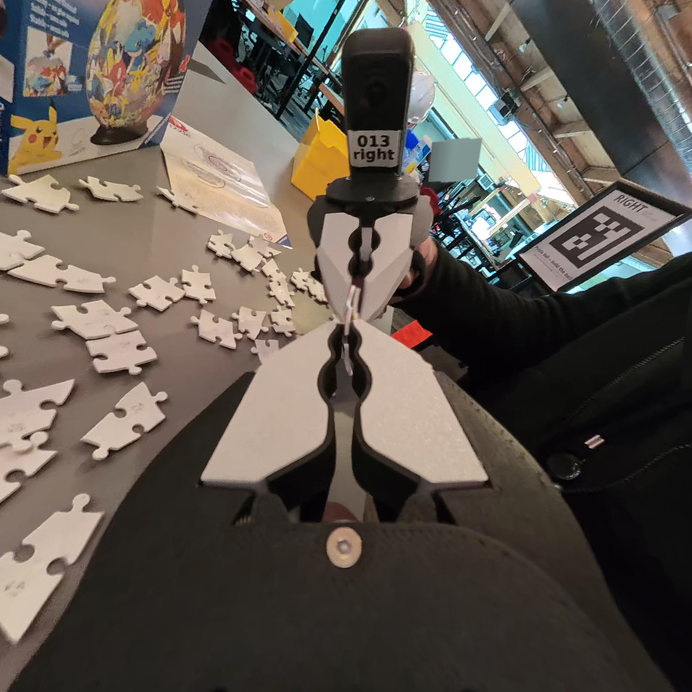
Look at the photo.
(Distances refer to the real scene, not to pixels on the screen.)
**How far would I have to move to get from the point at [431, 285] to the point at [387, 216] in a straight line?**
12.7 cm

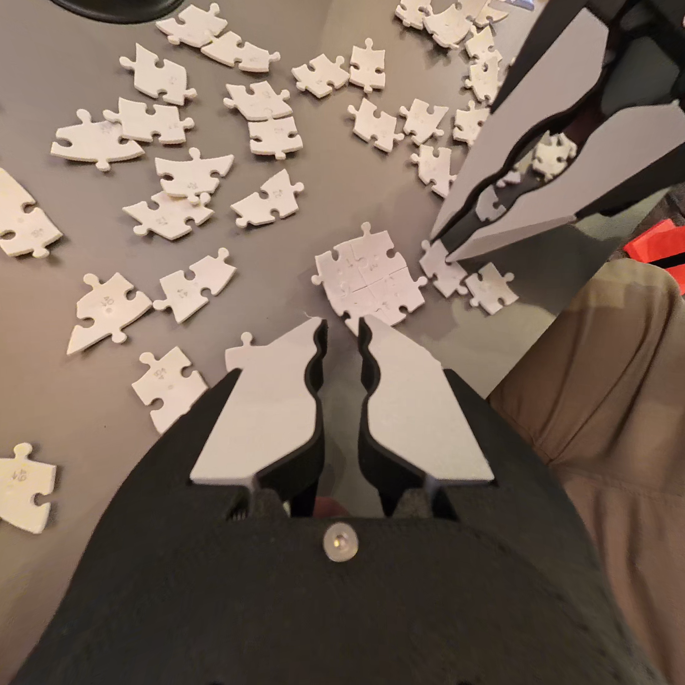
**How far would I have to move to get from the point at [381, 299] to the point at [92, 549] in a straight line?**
14.9 cm

